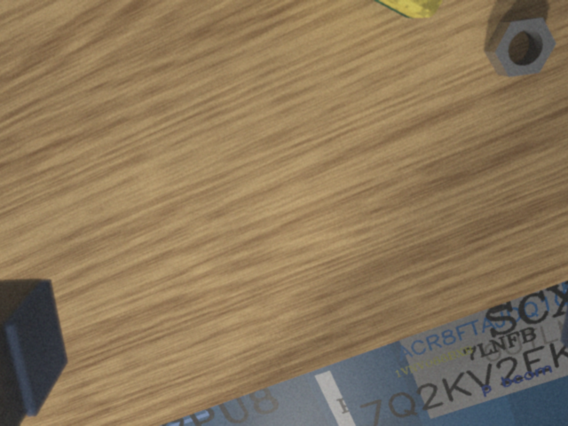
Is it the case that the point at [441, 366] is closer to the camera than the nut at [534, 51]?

No.

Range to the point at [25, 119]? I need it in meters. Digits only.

0.192

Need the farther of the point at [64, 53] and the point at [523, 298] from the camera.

point at [523, 298]

